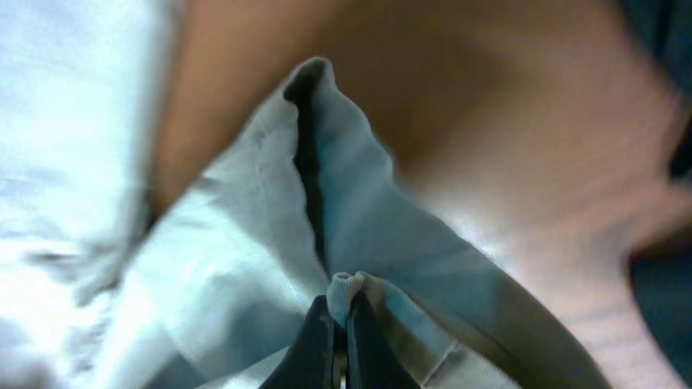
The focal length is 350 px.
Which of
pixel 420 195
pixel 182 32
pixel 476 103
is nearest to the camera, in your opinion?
pixel 476 103

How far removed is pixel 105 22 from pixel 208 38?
8.6 cm

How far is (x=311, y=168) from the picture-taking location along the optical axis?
9.45 inches

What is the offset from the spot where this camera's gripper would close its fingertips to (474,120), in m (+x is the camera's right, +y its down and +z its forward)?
(0.080, -0.079, 0.119)

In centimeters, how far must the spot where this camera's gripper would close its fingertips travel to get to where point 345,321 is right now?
1.9

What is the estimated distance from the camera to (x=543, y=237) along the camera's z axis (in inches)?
8.57

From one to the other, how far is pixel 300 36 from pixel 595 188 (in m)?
0.205

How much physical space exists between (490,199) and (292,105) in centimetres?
14.2

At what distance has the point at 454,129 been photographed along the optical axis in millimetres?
218

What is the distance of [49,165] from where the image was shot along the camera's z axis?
0.304 m

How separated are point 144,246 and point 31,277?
12.7cm

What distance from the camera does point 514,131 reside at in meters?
0.209

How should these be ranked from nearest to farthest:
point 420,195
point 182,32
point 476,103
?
1. point 476,103
2. point 420,195
3. point 182,32

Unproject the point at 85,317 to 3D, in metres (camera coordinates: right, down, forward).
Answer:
(-0.241, 0.116, 0.325)

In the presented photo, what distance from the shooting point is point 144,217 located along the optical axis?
0.299 m

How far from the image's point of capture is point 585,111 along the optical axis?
0.197 m

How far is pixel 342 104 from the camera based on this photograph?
226 mm

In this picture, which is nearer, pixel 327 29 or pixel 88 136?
pixel 327 29

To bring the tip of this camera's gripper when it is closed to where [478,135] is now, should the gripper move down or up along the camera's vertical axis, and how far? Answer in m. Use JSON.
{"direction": "up", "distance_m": 0.070}

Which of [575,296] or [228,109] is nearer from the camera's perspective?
[575,296]

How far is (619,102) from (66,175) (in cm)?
41.1

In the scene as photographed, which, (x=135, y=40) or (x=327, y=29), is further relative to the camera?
(x=135, y=40)

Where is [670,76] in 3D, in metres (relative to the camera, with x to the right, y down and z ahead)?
(0.169, -0.060, 0.179)

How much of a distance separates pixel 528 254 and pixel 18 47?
16.38 inches

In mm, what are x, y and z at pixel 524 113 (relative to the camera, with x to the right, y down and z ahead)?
(107, -47, 206)

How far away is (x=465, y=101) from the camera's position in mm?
213

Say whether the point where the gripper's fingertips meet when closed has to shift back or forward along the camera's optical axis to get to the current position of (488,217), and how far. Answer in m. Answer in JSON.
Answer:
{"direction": "forward", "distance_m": 0.129}
